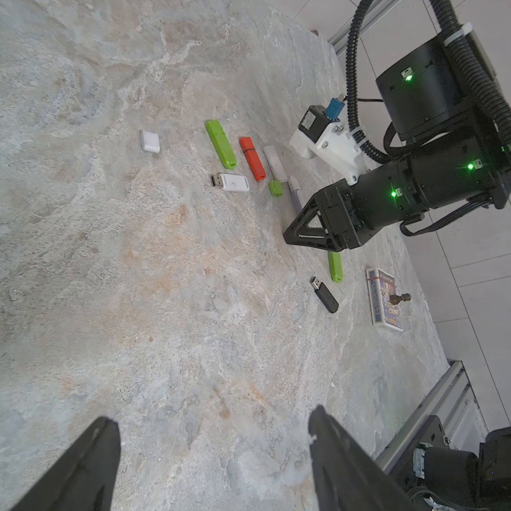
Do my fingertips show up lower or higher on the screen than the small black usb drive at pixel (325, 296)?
In the photo, the fingertips appear lower than the small black usb drive at pixel (325, 296).
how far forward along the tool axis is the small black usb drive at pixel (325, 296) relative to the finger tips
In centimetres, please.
The small black usb drive at pixel (325, 296): 27.2 cm.
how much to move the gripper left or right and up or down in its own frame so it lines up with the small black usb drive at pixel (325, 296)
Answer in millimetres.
To line the gripper up with the small black usb drive at pixel (325, 296) in its own frame, it should move 143 mm to the right and 143 mm down.
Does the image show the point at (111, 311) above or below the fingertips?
The point at (111, 311) appears above the fingertips in the image.
